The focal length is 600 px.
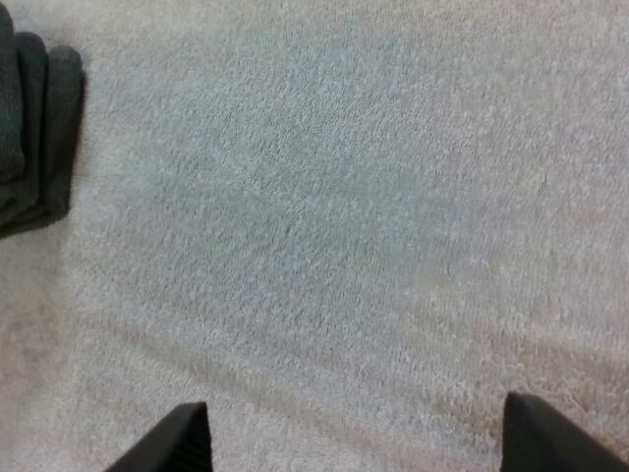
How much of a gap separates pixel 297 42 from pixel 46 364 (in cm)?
28.4

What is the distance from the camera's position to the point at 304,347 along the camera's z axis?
344 millimetres

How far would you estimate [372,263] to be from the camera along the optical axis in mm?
339

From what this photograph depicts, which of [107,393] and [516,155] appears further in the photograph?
[107,393]

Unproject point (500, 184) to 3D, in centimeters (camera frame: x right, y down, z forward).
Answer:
(9.5, -3.2, 31.9)

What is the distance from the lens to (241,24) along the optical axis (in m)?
0.433

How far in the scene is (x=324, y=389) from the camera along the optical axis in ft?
1.089

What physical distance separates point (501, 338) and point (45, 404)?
31.0cm

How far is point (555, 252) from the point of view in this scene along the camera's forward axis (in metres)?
0.298

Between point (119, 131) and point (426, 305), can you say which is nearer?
point (426, 305)

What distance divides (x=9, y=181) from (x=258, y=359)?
0.786ft

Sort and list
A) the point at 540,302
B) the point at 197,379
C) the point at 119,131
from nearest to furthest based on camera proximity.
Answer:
the point at 540,302, the point at 197,379, the point at 119,131

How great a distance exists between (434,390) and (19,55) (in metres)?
0.393

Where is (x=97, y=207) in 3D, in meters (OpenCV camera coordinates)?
(-0.166, -0.028, 0.446)

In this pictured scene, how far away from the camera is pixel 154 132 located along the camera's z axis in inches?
17.42

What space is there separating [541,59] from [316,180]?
14.3cm

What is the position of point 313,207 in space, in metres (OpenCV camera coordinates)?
(-0.005, -0.023, 0.366)

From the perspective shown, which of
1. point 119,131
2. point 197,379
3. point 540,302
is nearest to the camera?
point 540,302

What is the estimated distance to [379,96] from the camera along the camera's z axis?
36.6cm

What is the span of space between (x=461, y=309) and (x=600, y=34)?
0.162m

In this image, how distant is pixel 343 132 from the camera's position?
0.371m

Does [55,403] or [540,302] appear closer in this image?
[540,302]

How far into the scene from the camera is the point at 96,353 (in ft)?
1.342
